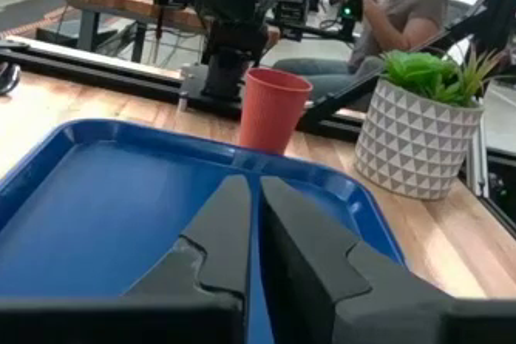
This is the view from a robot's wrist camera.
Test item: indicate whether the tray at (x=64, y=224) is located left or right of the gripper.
Left

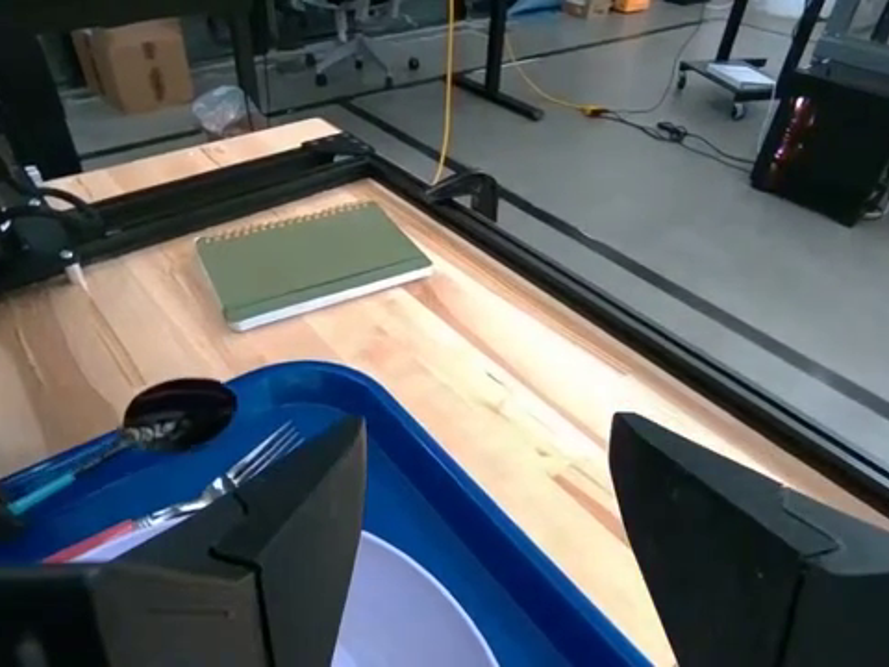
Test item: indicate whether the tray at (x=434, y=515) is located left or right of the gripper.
Left

